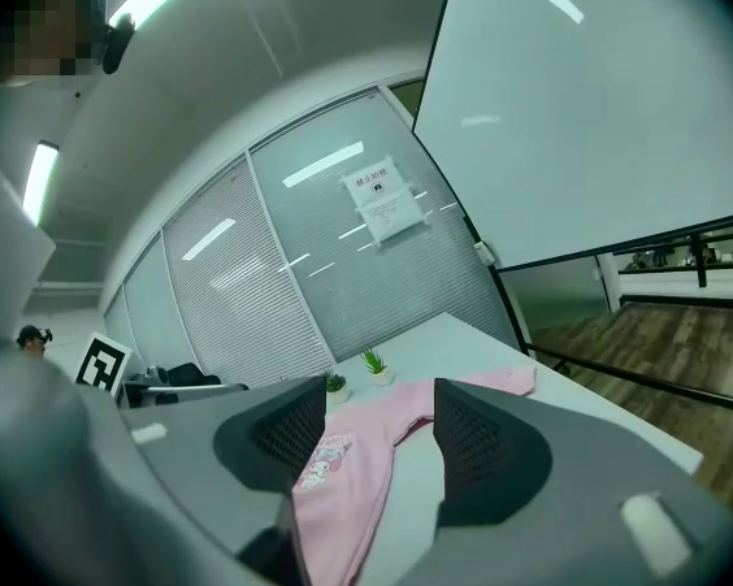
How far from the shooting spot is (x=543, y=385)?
0.231 m

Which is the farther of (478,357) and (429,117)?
(429,117)

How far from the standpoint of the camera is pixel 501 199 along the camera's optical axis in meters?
0.604

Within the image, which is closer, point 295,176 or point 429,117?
point 429,117

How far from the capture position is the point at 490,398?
0.197ft

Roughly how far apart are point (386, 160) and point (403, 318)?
0.955 m

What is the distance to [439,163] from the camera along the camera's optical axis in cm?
83.4

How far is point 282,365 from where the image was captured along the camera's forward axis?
1.179 meters

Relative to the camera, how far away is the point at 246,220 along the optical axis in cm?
117.6

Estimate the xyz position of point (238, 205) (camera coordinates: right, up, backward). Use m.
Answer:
(-0.905, 0.600, -1.184)

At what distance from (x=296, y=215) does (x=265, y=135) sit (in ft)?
2.392

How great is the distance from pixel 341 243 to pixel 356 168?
488 millimetres

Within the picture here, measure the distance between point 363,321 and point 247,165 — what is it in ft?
4.572

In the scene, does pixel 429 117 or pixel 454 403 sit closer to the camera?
pixel 454 403

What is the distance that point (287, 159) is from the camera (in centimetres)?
113.4

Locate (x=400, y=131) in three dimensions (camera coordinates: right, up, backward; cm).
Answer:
(21.2, 104.6, -104.2)

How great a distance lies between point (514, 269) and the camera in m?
0.718

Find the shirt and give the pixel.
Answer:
[352,480]
